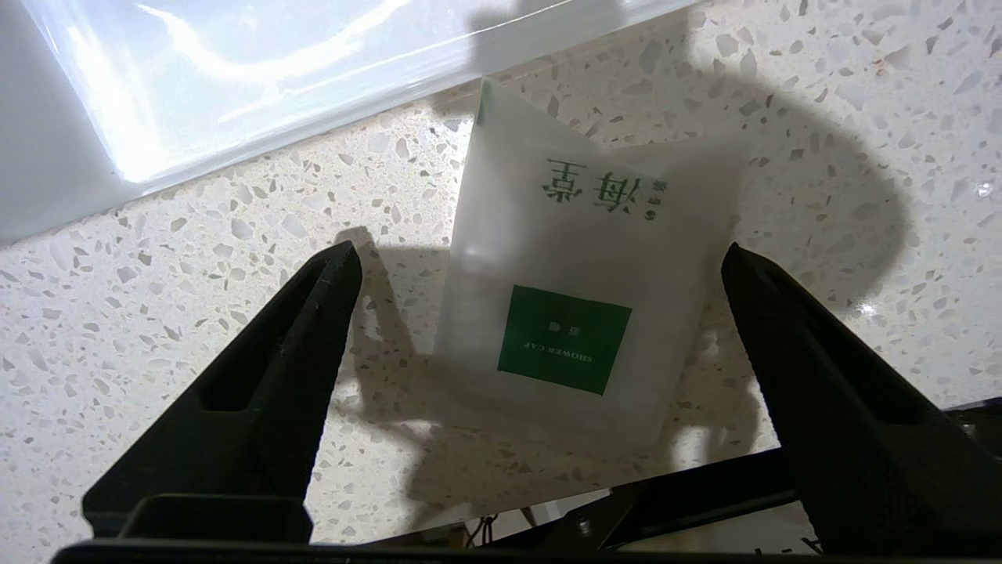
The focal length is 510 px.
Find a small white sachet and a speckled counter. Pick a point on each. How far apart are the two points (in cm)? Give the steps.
Small white sachet: pixel (579, 298), depth ~ 12.9 cm
Speckled counter: pixel (157, 313), depth ~ 14.5 cm
Gap across the image ~ 11.8 cm
Depth gap = 14.5 - 12.9 = 1.6 cm
Distance = sqrt(gap across the image**2 + depth gap**2) = sqrt(11.8**2 + 1.6**2) = 11.9 cm
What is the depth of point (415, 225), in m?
0.133
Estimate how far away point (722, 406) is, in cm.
15.2
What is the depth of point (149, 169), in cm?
13.0
